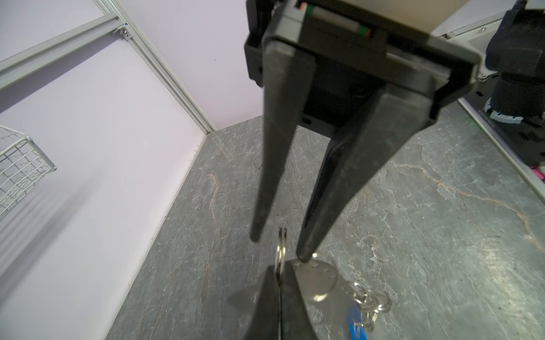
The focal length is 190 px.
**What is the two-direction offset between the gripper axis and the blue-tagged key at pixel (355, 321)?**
Right by 99 mm, then down by 176 mm

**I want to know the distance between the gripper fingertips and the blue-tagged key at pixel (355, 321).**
Approximately 213 mm

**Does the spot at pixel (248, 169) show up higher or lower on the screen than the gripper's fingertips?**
Higher

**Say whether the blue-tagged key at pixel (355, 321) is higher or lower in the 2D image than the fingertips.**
Lower

